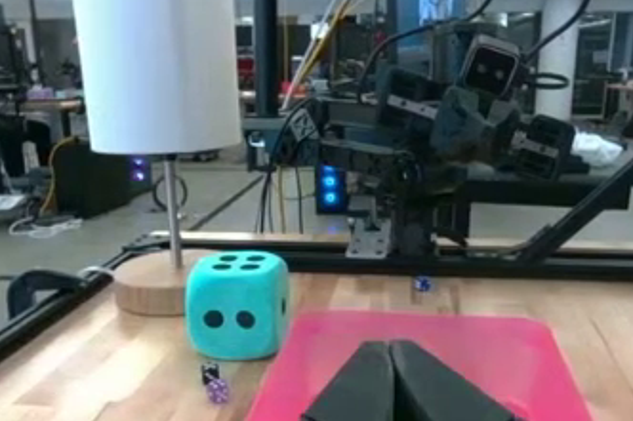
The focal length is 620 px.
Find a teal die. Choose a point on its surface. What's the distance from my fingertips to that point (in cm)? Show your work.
Where the fingertips would meet: pixel (390, 362), depth: about 11.0 cm
Teal die: pixel (237, 298), depth: about 52.9 cm
Forward = object depth - fingertip depth = 52.9 - 11.0 = 41.9 cm
Right of the fingertips: about -9.2 cm
Down from the fingertips: about 1.8 cm
Straight-line distance = sqrt(forward^2 + right^2 + down^2) = sqrt(41.9^2 + (-9.2)^2 + 1.8^2) = 42.9 cm
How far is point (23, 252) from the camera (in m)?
3.865
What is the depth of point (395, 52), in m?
0.692
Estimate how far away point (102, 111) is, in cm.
59.3
